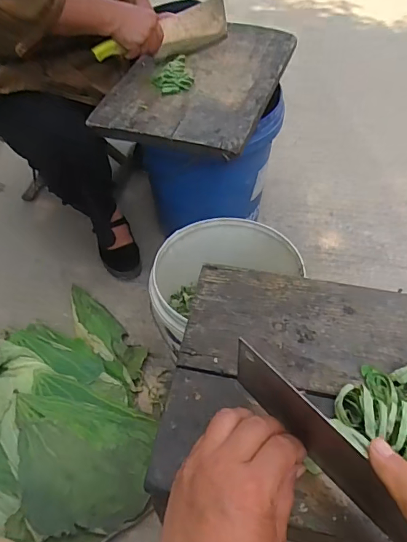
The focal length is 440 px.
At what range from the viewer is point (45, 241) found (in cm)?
119.5

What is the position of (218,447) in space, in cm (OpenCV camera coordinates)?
(1.1, 12.6, 31.6)

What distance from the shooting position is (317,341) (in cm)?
44.3

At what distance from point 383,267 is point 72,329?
78.7 cm

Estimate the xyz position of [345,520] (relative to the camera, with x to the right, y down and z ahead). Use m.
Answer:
(0.110, 0.193, 0.344)

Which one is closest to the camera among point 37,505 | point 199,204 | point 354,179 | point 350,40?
point 37,505

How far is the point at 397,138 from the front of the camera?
1481 mm

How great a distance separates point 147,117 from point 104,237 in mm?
290

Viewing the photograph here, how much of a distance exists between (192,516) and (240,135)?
631 millimetres

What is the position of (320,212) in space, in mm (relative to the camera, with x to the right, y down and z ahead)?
(332, -167, 1261)

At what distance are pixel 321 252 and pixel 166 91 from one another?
0.58 meters

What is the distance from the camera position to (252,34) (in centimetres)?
100.7

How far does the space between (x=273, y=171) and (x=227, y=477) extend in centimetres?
117.4

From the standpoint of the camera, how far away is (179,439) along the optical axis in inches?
14.95

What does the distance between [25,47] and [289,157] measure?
2.818 ft

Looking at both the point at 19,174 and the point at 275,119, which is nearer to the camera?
the point at 275,119

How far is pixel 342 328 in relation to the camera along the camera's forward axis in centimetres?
45.1

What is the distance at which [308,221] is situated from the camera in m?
1.23

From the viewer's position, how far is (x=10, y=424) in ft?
2.55

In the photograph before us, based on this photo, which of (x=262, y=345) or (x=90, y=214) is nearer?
(x=262, y=345)

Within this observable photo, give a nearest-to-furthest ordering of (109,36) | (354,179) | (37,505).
(37,505)
(109,36)
(354,179)

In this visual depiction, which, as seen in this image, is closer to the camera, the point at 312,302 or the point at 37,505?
the point at 312,302

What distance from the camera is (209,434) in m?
0.33
